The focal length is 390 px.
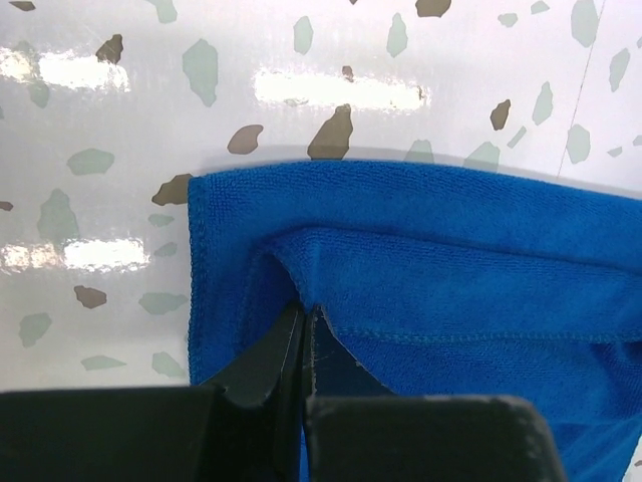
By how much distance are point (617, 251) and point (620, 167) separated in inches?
1.63

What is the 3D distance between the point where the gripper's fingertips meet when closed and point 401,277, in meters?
0.042

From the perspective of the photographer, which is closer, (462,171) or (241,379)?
(241,379)

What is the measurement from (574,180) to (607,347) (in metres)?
0.094

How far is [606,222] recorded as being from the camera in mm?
183

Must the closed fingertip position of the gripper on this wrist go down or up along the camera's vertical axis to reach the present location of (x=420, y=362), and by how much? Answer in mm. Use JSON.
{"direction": "down", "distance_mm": 30}

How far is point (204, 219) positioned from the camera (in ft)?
0.420

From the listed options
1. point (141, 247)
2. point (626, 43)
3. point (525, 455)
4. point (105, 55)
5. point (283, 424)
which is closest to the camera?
point (525, 455)

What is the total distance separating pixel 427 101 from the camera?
0.153 m

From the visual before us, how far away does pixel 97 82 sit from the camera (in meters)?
0.122

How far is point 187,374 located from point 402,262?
0.102 meters

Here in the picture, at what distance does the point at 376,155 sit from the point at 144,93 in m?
0.085

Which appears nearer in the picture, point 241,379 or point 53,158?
point 241,379

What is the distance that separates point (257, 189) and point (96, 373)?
99 millimetres

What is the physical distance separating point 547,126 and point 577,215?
4.3 centimetres

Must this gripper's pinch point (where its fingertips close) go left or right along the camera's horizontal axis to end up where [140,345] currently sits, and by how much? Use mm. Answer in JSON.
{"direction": "left", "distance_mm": 66}

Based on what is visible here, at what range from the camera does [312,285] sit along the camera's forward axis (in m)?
0.146

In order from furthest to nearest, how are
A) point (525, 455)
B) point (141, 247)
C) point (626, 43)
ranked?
point (626, 43) > point (141, 247) > point (525, 455)

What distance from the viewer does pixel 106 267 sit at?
0.141 metres

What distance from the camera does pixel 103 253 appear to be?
13.9cm

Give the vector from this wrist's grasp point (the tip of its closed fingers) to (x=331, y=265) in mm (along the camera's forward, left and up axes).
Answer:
(2, -10, 16)

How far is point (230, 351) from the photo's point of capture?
5.98 inches

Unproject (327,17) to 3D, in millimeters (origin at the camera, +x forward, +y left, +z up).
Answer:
(133, 0, 78)

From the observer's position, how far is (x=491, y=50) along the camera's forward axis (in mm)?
152

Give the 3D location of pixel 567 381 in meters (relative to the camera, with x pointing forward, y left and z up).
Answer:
(0.200, -0.124, -0.071)

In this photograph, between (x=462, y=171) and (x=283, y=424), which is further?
(x=462, y=171)

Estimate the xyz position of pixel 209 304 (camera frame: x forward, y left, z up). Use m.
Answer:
(0.141, 0.043, -0.022)
